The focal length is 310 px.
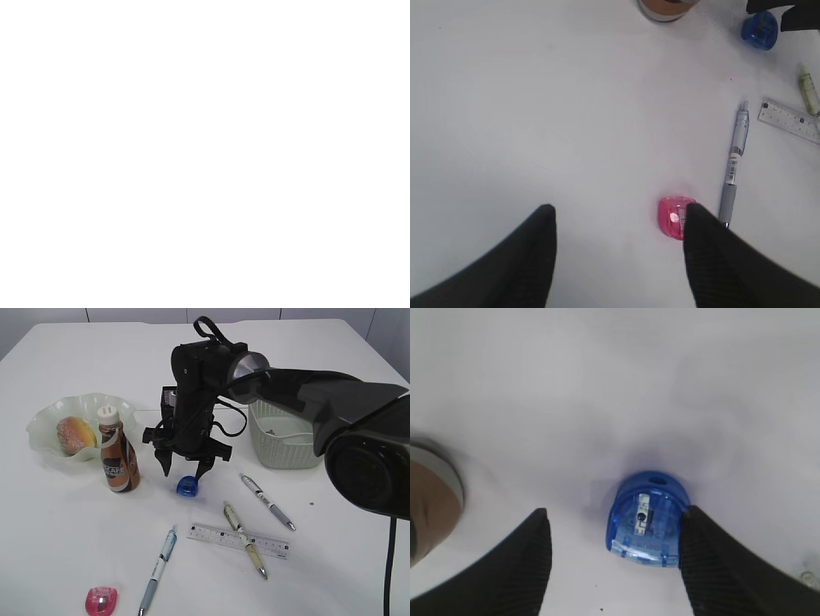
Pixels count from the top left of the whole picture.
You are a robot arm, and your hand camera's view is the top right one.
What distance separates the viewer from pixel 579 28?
0.306 meters

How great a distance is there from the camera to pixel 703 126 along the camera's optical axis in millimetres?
339

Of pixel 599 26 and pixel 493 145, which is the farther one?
pixel 599 26

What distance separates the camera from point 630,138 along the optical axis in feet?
1.023

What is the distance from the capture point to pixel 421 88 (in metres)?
0.260

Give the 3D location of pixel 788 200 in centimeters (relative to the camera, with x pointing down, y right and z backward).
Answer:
(6.5, 19.8, -36.4)

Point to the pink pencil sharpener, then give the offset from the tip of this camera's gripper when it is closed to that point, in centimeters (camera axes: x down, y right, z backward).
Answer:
[675,217], offset (3.8, 5.4, -18.0)

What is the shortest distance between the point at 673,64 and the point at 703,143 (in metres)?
0.090

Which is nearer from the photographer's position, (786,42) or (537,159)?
(537,159)

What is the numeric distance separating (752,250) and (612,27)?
27.6 cm

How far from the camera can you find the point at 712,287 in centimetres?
9.1

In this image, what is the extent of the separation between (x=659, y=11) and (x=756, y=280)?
291 mm

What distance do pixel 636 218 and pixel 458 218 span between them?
0.514 feet

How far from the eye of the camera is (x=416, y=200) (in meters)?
0.252

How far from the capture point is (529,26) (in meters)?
0.293

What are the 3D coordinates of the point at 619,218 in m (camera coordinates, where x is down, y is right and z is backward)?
(0.071, 0.004, -0.301)

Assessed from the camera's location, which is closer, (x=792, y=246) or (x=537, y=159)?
(x=537, y=159)

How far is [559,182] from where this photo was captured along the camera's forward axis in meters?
0.287
